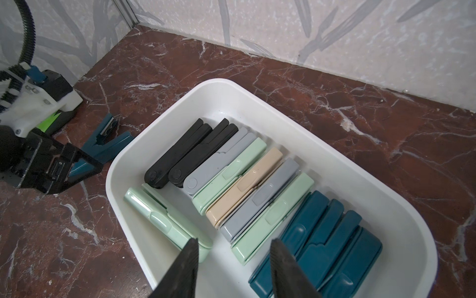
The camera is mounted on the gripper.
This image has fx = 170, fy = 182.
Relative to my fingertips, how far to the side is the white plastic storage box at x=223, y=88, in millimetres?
Left 18 millimetres

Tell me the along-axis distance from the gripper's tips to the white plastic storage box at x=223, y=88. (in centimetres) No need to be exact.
25 centimetres

